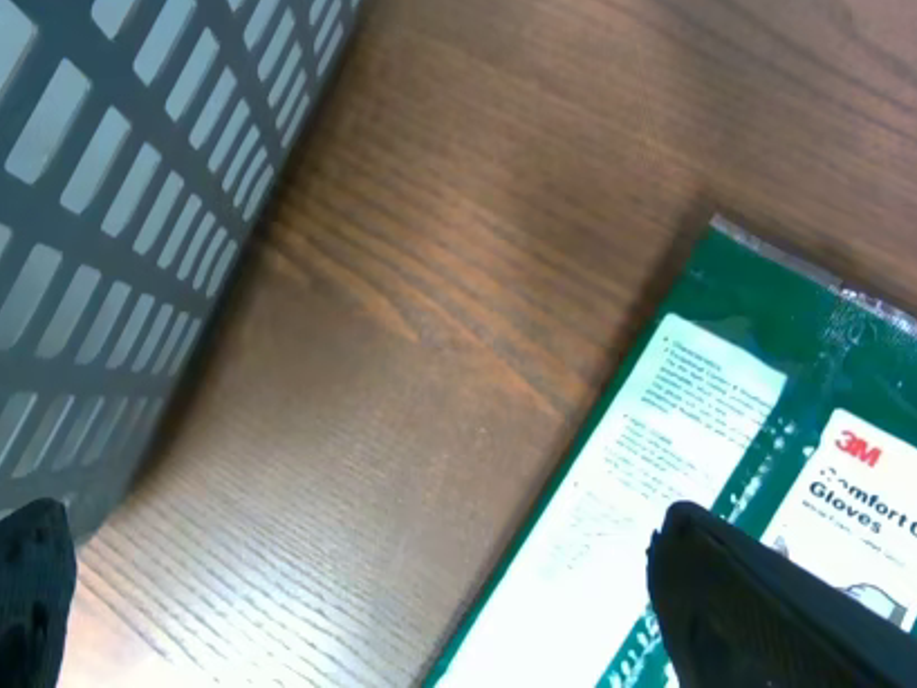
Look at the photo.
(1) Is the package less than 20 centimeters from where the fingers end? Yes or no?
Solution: no
